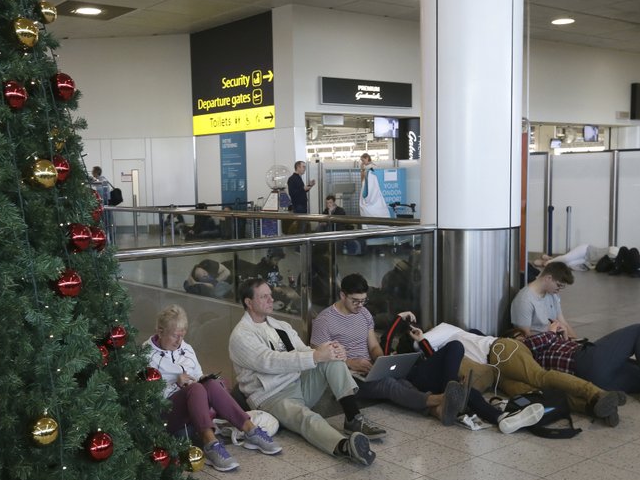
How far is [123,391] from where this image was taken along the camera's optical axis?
9.51 ft

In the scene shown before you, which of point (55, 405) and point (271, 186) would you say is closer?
point (55, 405)

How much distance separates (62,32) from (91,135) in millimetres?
2396

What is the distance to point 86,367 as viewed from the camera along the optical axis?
2.69m

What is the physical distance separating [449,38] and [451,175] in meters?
1.13

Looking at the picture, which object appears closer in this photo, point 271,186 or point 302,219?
point 302,219

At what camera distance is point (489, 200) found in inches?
274

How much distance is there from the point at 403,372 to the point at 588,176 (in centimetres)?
1031

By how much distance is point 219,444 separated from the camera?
4.51m

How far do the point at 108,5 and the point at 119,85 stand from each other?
3.65 metres

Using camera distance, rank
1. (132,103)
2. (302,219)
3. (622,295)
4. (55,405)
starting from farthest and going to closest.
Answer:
(132,103)
(622,295)
(302,219)
(55,405)

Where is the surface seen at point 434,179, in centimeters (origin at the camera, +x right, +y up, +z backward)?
(99, 52, -705)

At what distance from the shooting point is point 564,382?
5.39 m

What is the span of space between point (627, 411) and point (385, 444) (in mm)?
1787

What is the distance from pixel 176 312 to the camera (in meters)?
4.80

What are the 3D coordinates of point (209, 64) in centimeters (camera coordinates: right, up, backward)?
(-245, 389, -1782)

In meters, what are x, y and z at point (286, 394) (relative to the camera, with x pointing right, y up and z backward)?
(-0.22, -1.00, -5.18)

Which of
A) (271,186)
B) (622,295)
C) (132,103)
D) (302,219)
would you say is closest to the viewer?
(302,219)

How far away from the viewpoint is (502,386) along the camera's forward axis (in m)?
5.89

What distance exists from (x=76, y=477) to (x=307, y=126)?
50.0 ft

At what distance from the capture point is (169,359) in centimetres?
476

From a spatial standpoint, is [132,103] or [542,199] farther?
[132,103]

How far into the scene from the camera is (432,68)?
6.89 m
